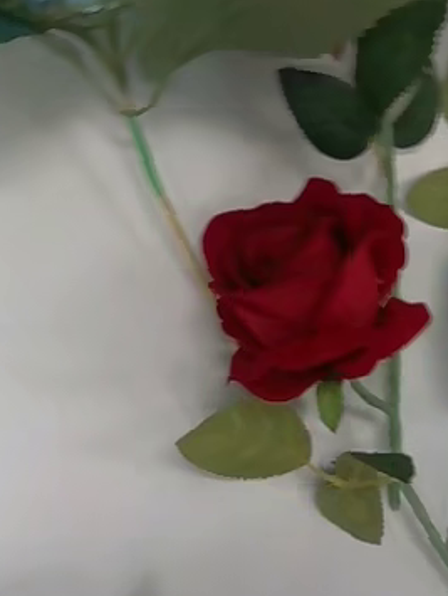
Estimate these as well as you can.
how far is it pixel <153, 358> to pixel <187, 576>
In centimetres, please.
10.4

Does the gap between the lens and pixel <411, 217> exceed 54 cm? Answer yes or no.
no

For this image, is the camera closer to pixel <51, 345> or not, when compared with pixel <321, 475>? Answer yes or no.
yes

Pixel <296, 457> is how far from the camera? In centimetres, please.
31.0

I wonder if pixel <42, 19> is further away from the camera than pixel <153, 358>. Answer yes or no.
no

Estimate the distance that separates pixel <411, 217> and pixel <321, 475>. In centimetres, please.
13.4

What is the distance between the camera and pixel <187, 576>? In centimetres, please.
31.9

